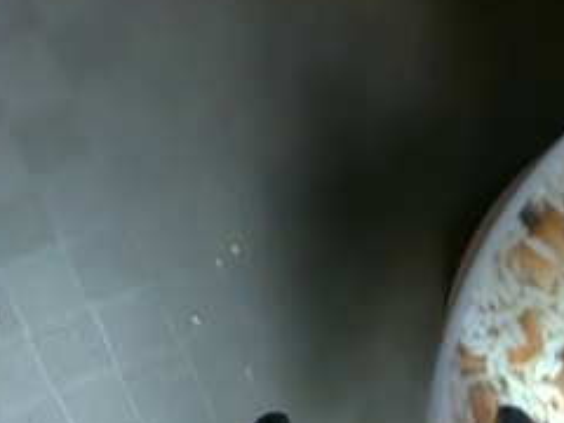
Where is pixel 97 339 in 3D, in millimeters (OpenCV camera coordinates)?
(-33, 24, 147)

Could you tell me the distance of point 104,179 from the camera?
0.470 ft

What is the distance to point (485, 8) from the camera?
0.454ft

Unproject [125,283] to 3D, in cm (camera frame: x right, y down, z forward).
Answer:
(-2.8, 1.3, 14.6)

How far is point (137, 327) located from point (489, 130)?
7.6 centimetres

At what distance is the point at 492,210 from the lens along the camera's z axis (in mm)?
141

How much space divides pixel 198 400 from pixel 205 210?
0.036m

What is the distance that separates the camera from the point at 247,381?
0.485ft

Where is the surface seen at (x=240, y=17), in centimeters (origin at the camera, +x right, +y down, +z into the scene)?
(-0.7, -3.5, 13.9)

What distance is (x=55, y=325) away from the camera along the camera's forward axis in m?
0.147

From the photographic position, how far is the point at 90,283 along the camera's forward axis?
146 mm

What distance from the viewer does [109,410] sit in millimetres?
149

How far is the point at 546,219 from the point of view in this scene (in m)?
0.127

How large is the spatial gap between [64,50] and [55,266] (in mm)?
39

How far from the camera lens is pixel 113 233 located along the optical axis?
144mm

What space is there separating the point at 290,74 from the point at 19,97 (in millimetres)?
48

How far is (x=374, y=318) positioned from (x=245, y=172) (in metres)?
0.037

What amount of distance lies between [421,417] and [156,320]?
0.178ft
